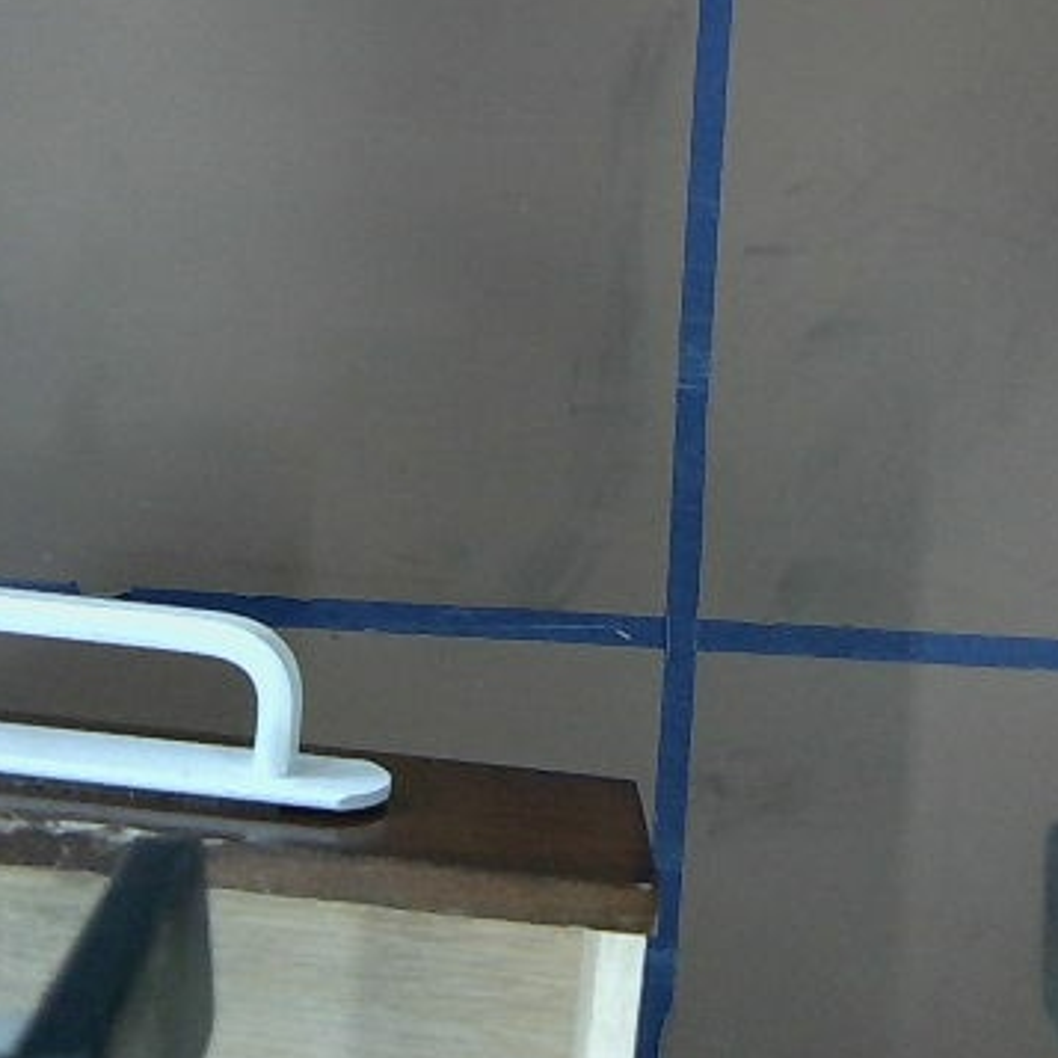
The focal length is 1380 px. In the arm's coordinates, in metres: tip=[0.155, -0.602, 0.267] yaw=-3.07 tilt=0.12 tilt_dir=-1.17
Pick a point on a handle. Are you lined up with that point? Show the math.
Handle: pixel (274, 772)
Going straight down, the gripper lands at: (592, 549)
Error right in the picture ≈ -0.067 m
Error up in the picture ≈ -0.025 m
Picture right, in the arm's axes = (cos(yaw), sin(yaw)) = (cos(-3.07), sin(-3.07)) = (-0.997, -0.072)
Picture up, in the arm's axes = (-sin(yaw), cos(yaw)) = (0.072, -0.997)
Move = error right * picture right + error up * picture up = -0.067 * (-0.997, -0.072) + (-0.025) * (0.072, -0.997) = (0.065, 0.030) m
New position = tip + move = (0.155, -0.602) + (0.065, 0.030) = (0.220, -0.572) m
Length of the move = sqrt(0.065^2 + 0.030^2) = 0.072 m
Lined up (within 0.02 m)? 0.072 >= 0.02, so no
